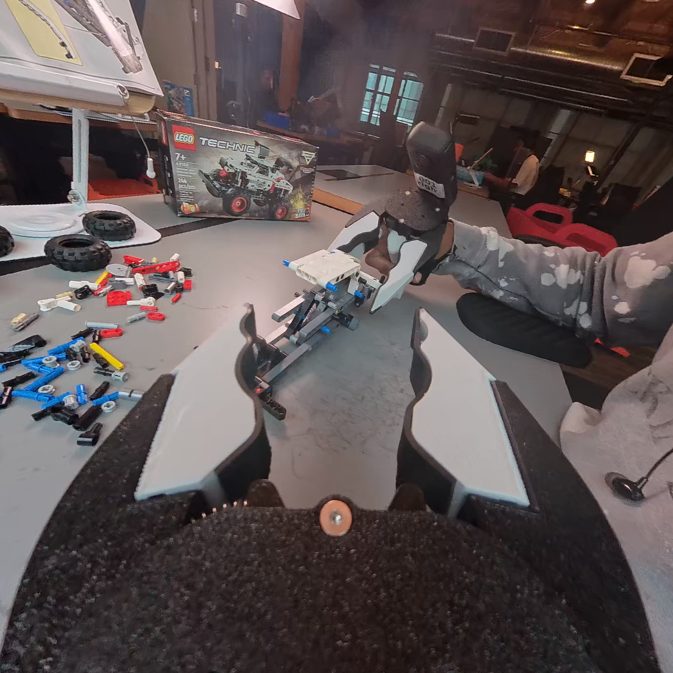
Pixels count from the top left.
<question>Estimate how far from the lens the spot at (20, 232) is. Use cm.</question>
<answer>33.7cm</answer>
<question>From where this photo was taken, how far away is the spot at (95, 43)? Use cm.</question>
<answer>32.2cm</answer>
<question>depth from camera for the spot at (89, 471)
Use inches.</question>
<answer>2.5in</answer>
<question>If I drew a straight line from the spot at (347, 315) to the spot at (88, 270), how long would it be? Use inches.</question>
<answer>11.6in</answer>
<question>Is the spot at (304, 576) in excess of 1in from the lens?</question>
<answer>yes</answer>
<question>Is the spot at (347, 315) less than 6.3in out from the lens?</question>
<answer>no</answer>
